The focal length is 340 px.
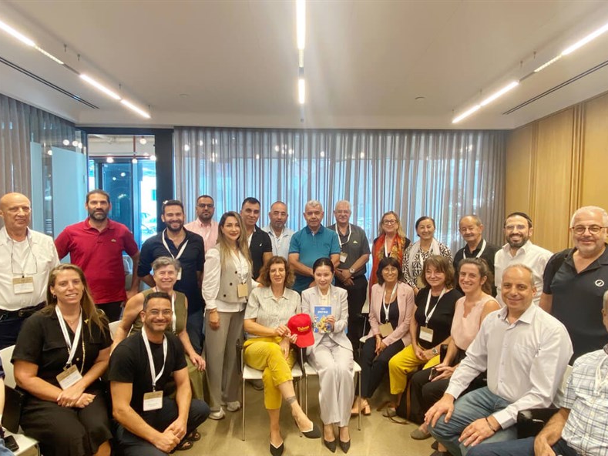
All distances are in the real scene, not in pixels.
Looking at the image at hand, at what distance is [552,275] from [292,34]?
8.73 ft

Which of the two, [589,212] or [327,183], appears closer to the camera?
[589,212]

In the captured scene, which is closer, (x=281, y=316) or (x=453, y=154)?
(x=281, y=316)

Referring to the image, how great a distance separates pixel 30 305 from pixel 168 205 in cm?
118

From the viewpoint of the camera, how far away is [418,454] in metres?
2.38

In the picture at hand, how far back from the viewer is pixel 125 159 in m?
5.88

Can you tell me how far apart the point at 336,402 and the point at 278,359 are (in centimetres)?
51

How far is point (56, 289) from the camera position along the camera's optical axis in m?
1.96

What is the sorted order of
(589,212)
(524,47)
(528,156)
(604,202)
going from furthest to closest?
(528,156)
(604,202)
(524,47)
(589,212)

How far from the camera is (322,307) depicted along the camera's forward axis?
273 centimetres

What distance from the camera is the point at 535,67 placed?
3.25 m

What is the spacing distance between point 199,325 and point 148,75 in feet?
8.82

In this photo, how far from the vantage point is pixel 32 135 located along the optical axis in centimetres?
429

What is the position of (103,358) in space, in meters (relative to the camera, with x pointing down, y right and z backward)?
(0.80, -1.23, -2.09)

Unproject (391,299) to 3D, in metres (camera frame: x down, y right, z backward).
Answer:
(0.63, 0.77, -3.01)

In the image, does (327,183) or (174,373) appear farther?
(327,183)

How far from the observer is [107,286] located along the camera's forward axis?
9.90ft

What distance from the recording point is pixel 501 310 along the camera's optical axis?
80.5 inches

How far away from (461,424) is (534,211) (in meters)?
4.05

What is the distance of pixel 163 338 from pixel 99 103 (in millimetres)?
4043

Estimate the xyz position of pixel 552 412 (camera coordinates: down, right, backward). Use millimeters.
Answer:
(924, 1247, -1702)

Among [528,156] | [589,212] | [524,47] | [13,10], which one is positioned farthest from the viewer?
[528,156]

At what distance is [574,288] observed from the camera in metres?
2.11
